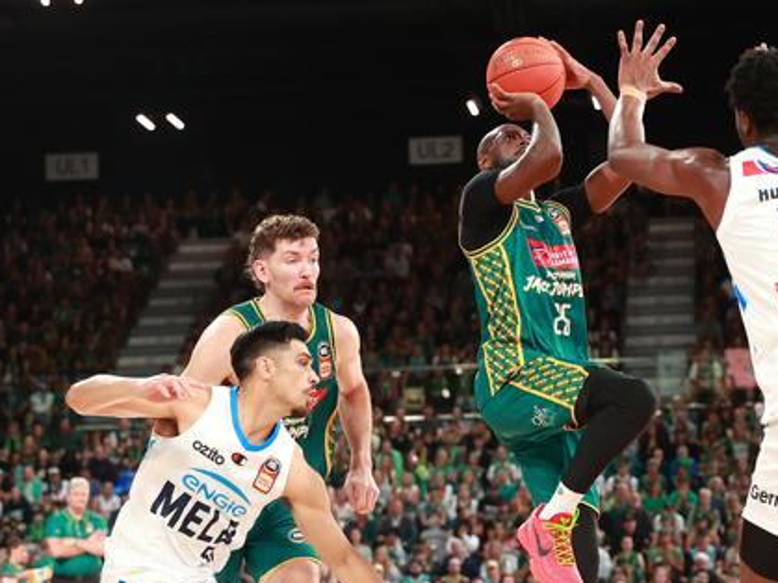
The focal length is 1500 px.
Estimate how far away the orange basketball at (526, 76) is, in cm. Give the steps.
Edges: (485, 76), (566, 76)
Real size ≈ 31.2 cm
Size in the image = 566 - 485 = 81 px
Depth = focal length * real size / size in the image = 1500 * 31.2 / 81 = 577.8 cm
